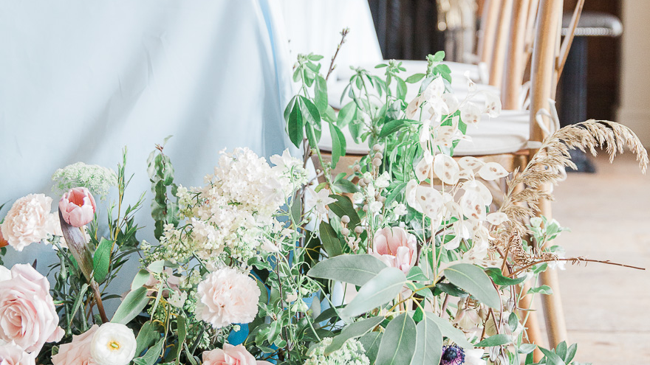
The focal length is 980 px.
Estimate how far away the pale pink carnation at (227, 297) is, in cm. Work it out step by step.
Endpoints: (197, 294), (260, 294)
Real size: about 6.5 cm
Size in the image = 260 - 197 = 63 px
Distance from the camera = focal length * real size / size in the image = 980 * 6.5 / 63 = 101.1 cm
